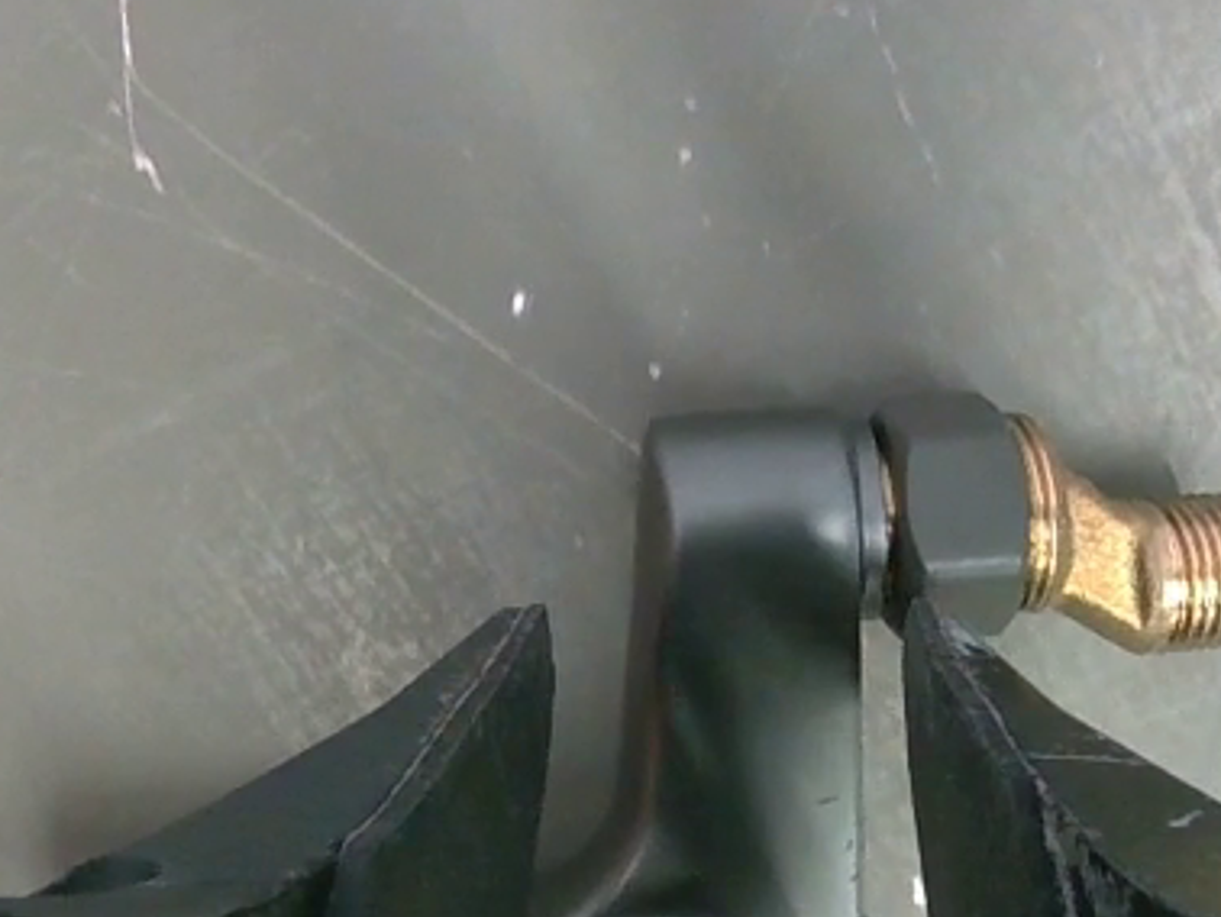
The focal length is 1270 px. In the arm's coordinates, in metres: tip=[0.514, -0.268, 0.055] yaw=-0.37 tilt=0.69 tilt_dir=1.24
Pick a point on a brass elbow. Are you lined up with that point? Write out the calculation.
Brass elbow: at (1164, 576)
Going straight down, the gripper lands at: (725, 642)
Error right in the image ≈ 0.053 m
Error up in the image ≈ 0.007 m
Image right, in the arm's axes = (cos(yaw), sin(yaw)) = (cos(-0.37), sin(-0.37)) = (0.932, -0.362)
Image up, in the arm's axes = (-sin(yaw), cos(yaw)) = (0.362, 0.932)
Move = error right × image right + error up × image up = 0.053 × (0.932, -0.362) + 0.007 × (0.362, 0.932) = (0.052, -0.013) m
Goal = tip + move = (0.514, -0.268) + (0.052, -0.013) = (0.566, -0.281) m
Distance to move = √(0.052² + (-0.013)²) = 0.054 m
Lined up (within 0.02 m)? 0.054 ≥ 0.02, so no
